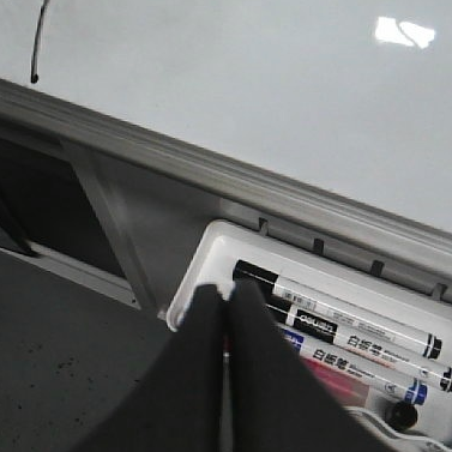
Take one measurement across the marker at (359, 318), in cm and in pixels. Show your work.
Physical size ≈ 14.2 cm
Edges: (234, 270), (440, 350)
Size in pixels = √((440 − 234)² + (350 − 270)²) = 221 px
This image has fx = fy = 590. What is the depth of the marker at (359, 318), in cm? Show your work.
Distance from the camera = focal length × physical size ÷ size in pixels = 590 × 14.2 ÷ 221 = 37.9 cm
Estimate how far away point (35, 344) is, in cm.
108.1
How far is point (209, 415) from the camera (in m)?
0.071
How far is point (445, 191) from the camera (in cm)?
24.7
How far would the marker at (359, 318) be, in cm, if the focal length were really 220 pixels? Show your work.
Distance from the camera = focal length × physical size ÷ size in pixels = 220 × 14.2 ÷ 221 = 14.1 cm
